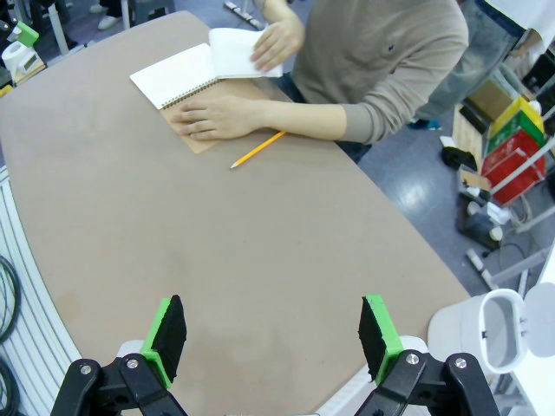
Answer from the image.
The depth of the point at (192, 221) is 50.0 cm.
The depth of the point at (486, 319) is 45.2 cm.
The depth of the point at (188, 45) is 68.4 cm.
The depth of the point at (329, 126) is 57.3 cm.
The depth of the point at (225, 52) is 59.2 cm.
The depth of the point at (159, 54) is 65.6 cm.
